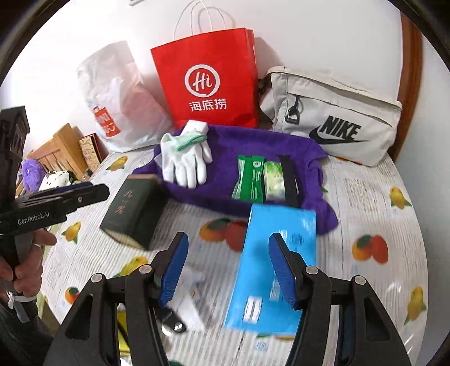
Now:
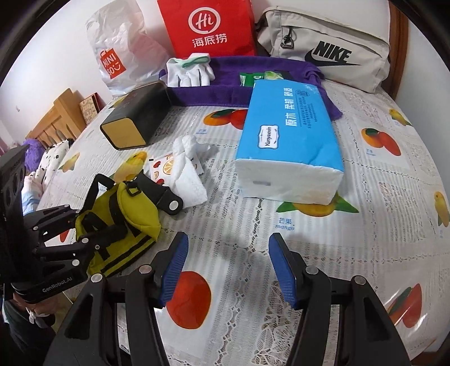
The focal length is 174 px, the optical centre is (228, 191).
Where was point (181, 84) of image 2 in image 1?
[177, 175]
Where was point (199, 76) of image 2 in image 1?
[195, 164]
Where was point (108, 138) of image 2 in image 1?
[108, 234]
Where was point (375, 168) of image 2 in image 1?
hidden
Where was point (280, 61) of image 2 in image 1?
[283, 137]
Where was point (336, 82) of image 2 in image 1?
[339, 159]
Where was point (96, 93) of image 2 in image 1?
[95, 134]
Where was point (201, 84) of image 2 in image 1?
[197, 176]
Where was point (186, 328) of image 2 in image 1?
out of view
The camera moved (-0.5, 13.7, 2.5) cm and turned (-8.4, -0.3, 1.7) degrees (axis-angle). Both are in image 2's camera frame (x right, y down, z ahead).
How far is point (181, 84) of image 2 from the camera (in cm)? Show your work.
Same point in image 1: (177, 175)
Lens distortion: too large to triangulate
Depth by eye ≈ 29.0 cm
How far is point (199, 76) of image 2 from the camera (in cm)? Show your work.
Same point in image 1: (195, 164)
Lens distortion: too large to triangulate
Depth by eye ≈ 29.9 cm
